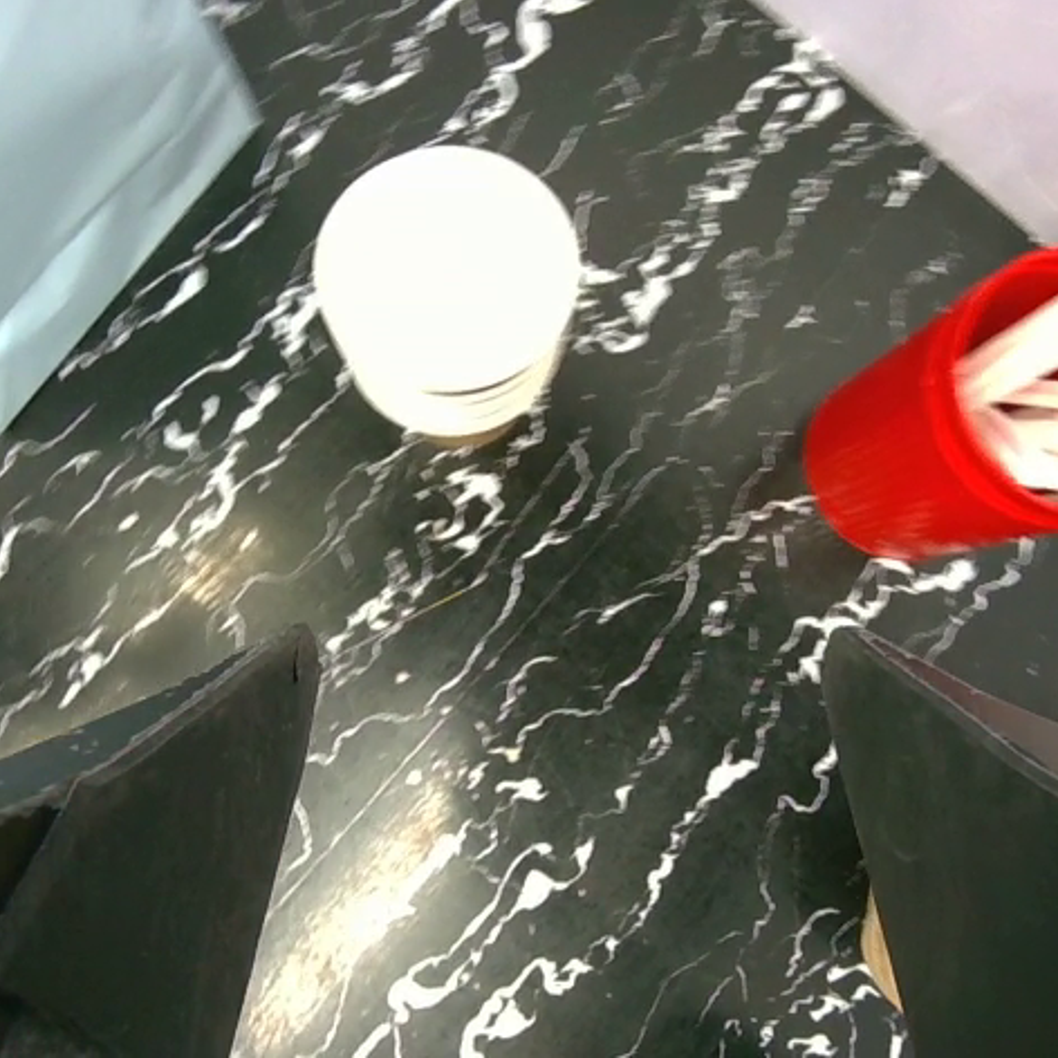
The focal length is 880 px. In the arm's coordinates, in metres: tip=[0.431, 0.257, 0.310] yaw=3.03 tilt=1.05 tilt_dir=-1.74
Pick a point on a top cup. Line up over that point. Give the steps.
Top cup: at (447, 252)
Going straight down, the gripper lands at: (520, 671)
Gap right in the picture ≈ -0.031 m
Gap up in the picture ≈ 0.140 m
Picture right, in the arm's axes = (cos(yaw), sin(yaw)) = (cos(3.03), sin(3.03)) = (-0.994, 0.111)
Picture up, in the arm's axes = (-sin(yaw), cos(yaw)) = (-0.111, -0.994)
Move = gap right × picture right + gap up × picture up = -0.031 × (-0.994, 0.111) + 0.140 × (-0.111, -0.994) = (0.015, -0.143) m
Goal = tip + move = (0.431, 0.257) + (0.015, -0.143) = (0.446, 0.114) m
Length of the move = √(0.015² + (-0.143)²) = 0.144 m
Lined up before moving (within 0.02 m)? 0.144 ≥ 0.02, so no
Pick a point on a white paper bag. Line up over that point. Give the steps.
White paper bag: at (43, 122)
Going straight down, the gripper lands at: (520, 671)
Gap right in the picture ≈ -0.184 m
Gap up in the picture ≈ 0.201 m
Picture right, in the arm's axes = (cos(yaw), sin(yaw)) = (cos(3.03), sin(3.03)) = (-0.994, 0.111)
Picture up, in the arm's axes = (-sin(yaw), cos(yaw)) = (-0.111, -0.994)
Move = gap right × picture right + gap up × picture up = -0.184 × (-0.994, 0.111) + 0.201 × (-0.111, -0.994) = (0.161, -0.220) m
Goal = tip + move = (0.431, 0.257) + (0.161, -0.220) = (0.592, 0.037) m
Length of the move = √(0.161² + (-0.220)²) = 0.273 m
Lined up before moving (within 0.02 m)? 0.273 ≥ 0.02, so no
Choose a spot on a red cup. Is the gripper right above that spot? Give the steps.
Red cup: at (906, 480)
Going straight down, the gripper lands at: (520, 671)
Gap right in the picture ≈ 0.160 m
Gap up in the picture ≈ 0.076 m
Picture right, in the arm's axes = (cos(yaw), sin(yaw)) = (cos(3.03), sin(3.03)) = (-0.994, 0.111)
Picture up, in the arm's axes = (-sin(yaw), cos(yaw)) = (-0.111, -0.994)
Move = gap right × picture right + gap up × picture up = 0.160 × (-0.994, 0.111) + 0.076 × (-0.111, -0.994) = (-0.167, -0.058) m
Goal = tip + move = (0.431, 0.257) + (-0.167, -0.058) = (0.264, 0.199) m
Length of the move = √((-0.167)² + (-0.058)²) = 0.177 m
Lined up (within 0.02 m)? 0.177 ≥ 0.02, so no
